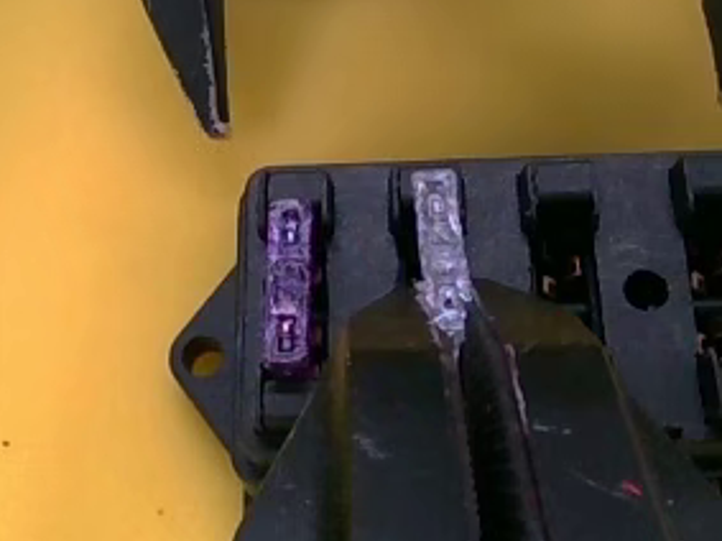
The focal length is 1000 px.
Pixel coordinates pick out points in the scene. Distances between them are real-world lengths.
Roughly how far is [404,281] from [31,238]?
6.0 cm

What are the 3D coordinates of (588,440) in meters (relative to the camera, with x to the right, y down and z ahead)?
(0.016, 0.012, 0.070)

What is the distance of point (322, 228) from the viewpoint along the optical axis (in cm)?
11.7

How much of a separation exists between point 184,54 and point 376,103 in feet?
0.106

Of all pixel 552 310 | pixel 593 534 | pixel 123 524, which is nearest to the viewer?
pixel 593 534

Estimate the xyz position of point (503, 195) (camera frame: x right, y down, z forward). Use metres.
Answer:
(0.017, -0.009, 0.118)

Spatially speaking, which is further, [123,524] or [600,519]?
[123,524]

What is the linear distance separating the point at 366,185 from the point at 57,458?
5.5cm

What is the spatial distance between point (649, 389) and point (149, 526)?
0.065m

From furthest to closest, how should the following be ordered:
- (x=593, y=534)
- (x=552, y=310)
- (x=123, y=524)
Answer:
1. (x=123, y=524)
2. (x=552, y=310)
3. (x=593, y=534)

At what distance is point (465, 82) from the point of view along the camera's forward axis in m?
0.153

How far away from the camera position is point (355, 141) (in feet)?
0.490

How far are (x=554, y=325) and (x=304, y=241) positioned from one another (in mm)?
35

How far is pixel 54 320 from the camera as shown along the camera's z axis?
139 millimetres

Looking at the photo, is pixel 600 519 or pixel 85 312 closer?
pixel 600 519

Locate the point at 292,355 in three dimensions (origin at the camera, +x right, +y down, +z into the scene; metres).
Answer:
(-0.007, 0.009, 0.108)

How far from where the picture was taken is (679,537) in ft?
0.217

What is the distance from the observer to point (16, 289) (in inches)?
5.54

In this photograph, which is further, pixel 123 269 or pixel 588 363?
pixel 123 269

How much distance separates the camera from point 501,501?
0.072 metres

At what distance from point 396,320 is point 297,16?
0.081 meters

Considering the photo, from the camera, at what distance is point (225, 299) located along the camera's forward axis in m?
0.133

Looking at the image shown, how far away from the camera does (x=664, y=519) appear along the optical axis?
6.6 centimetres
